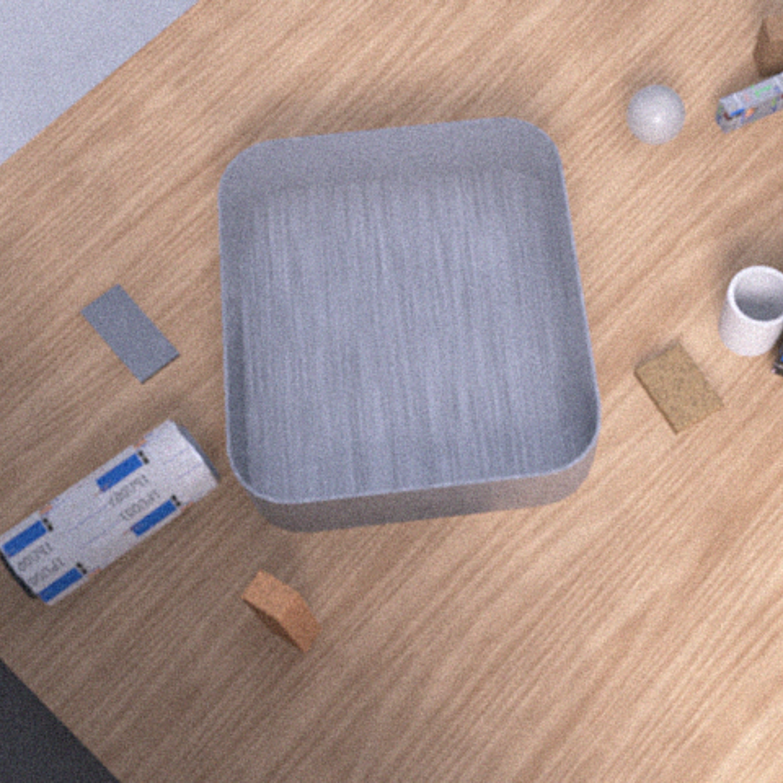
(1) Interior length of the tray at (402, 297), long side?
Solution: 256mm
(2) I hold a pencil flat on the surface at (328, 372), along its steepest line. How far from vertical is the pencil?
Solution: 90°
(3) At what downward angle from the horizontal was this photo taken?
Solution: 67°
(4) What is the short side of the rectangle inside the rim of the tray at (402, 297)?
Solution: 227mm
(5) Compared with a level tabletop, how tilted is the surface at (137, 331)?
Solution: 0°
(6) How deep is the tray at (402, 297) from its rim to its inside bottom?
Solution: 62mm
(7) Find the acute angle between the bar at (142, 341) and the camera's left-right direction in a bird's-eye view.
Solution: 50°
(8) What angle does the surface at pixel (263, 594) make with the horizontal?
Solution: 0°
